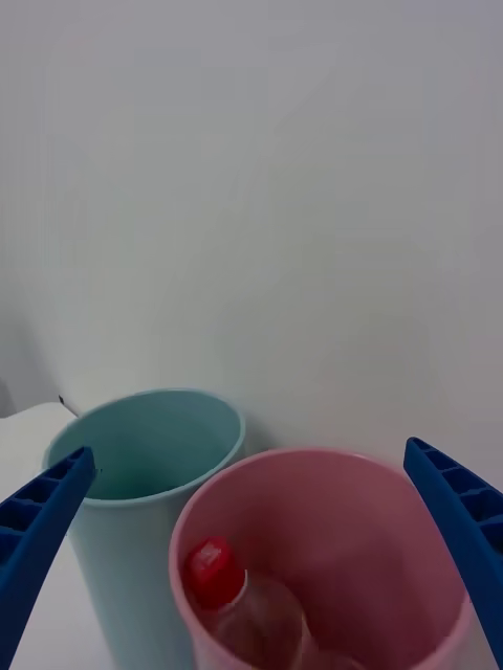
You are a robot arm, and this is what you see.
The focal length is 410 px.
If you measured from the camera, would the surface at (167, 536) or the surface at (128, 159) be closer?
the surface at (167, 536)
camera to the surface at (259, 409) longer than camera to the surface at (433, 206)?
yes
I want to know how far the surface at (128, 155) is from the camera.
41.9 cm
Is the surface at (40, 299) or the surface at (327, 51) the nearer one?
the surface at (327, 51)
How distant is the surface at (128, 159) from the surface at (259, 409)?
28.6 cm
